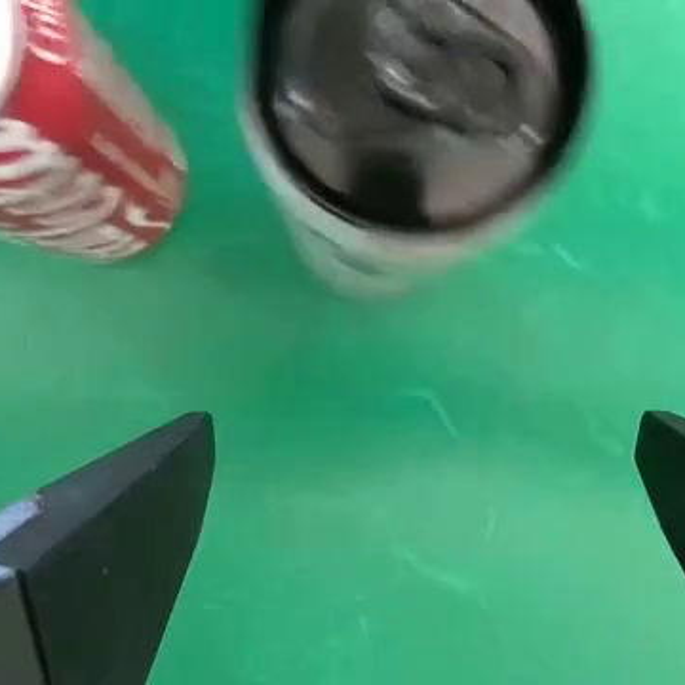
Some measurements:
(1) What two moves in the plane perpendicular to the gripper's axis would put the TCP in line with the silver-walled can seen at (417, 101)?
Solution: Shift 0.5 centimeters to the left and 5.7 centimeters up.
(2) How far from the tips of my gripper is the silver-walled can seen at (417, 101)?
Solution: It measures 6.3 centimeters.
